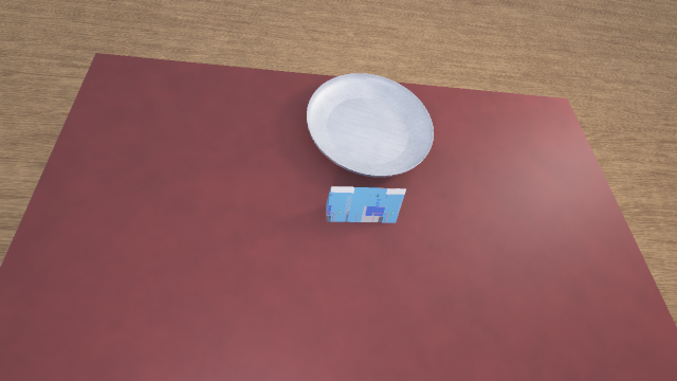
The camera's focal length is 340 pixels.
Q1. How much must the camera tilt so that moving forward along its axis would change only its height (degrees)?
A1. 30°.

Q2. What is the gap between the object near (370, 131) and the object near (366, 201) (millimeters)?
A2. 49 mm.

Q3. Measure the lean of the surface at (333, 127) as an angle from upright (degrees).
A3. 90°.

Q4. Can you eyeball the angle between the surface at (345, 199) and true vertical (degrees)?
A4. 23°.

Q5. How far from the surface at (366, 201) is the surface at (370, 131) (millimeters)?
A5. 195 mm.

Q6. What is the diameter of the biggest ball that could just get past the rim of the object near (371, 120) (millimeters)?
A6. 263 mm.

